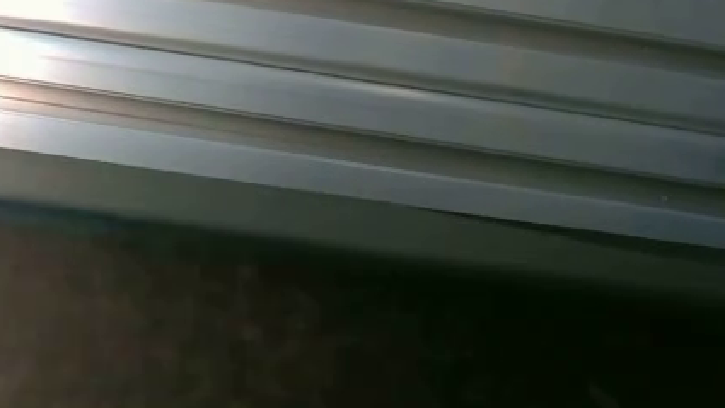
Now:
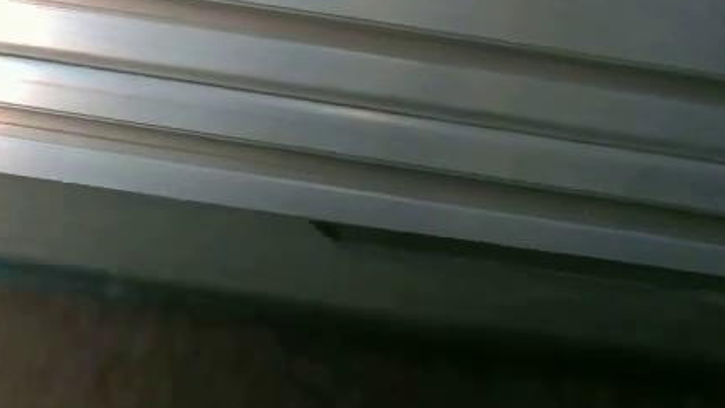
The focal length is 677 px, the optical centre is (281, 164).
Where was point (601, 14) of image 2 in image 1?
out of view
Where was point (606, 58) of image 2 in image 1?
[668, 36]
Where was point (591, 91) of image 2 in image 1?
[652, 68]
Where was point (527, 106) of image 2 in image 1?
[589, 83]
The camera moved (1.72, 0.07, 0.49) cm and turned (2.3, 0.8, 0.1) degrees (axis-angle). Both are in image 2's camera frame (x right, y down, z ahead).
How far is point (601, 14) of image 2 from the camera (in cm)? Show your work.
Match in image 1: out of view, so can't triangulate
Estimated depth ≈ 20.2 cm
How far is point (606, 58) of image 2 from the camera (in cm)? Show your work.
Match in image 1: (668, 36)
Lens distortion: small
Without the rotation = (668, 36) rotated by (-2.3, -0.8, -0.1) degrees = (653, 64)
Shift in x = 653 − 606 = 47 px
Pixels from centre = 653 − 281 = 372 px
Depth = (focal length × move right − pixels from centre × move ahead) ÷ shift = (677 × 1.72 − 372 × 0.49) ÷ 47 = (1164.44 − 182.28) ÷ 47 = 982.16 ÷ 47 = 20.9 cm
